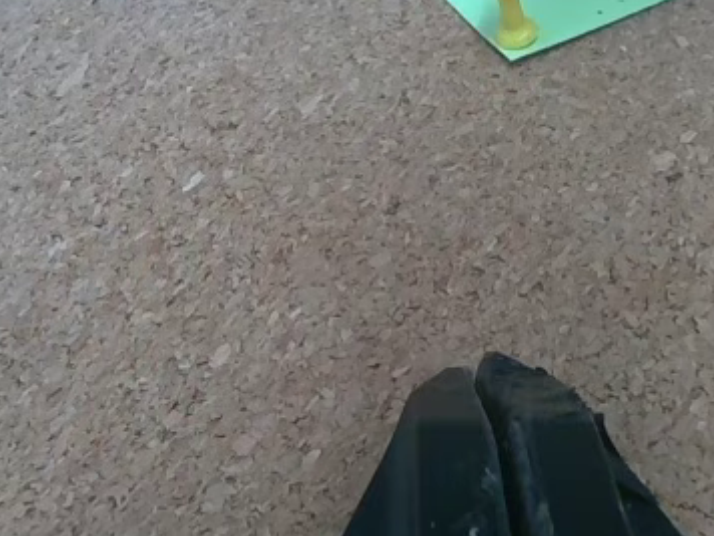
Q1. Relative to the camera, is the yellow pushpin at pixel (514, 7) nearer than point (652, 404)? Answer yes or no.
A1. no

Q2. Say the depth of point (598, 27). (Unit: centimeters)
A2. approximately 14.5 cm

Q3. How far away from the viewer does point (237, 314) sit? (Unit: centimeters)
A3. approximately 11.9 cm

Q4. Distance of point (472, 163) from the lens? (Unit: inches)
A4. approximately 5.1 in

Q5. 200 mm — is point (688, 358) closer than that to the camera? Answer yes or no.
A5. yes

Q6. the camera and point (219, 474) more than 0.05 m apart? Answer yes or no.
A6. yes

